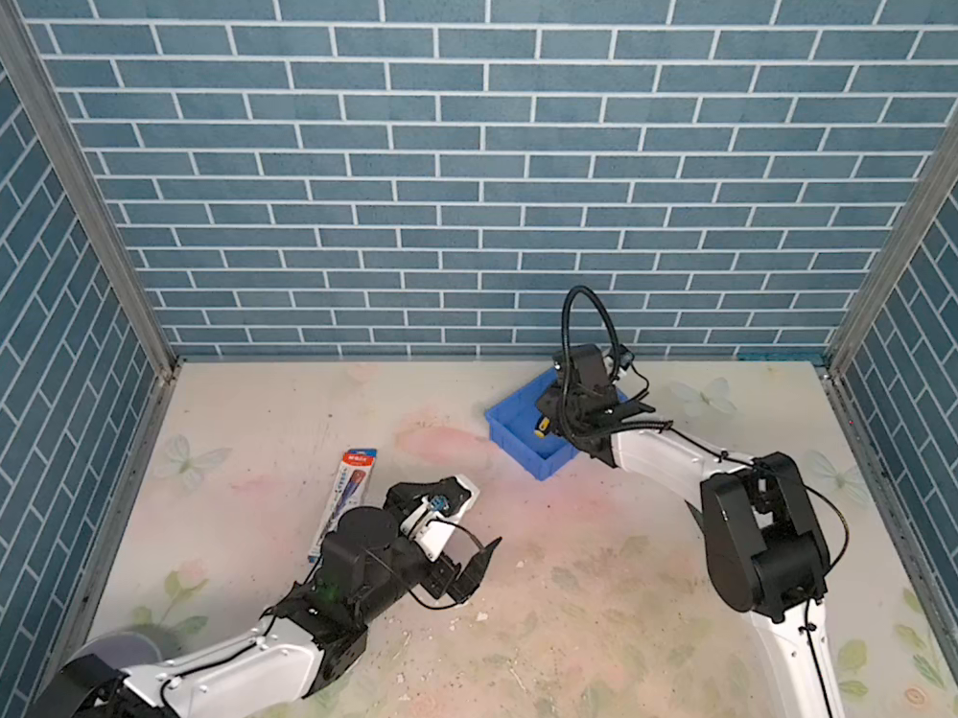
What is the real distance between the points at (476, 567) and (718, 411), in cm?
59.8
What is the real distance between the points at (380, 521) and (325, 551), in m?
0.06
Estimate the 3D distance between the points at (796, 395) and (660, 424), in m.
0.55
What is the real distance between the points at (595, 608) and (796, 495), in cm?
37.9
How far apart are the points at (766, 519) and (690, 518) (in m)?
0.36
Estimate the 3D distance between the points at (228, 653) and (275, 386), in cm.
70.8
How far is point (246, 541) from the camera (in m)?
1.02
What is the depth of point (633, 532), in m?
1.02
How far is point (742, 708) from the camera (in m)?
0.87
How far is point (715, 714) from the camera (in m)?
0.86
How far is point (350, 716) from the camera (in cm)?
85.7
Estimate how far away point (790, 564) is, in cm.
64.2
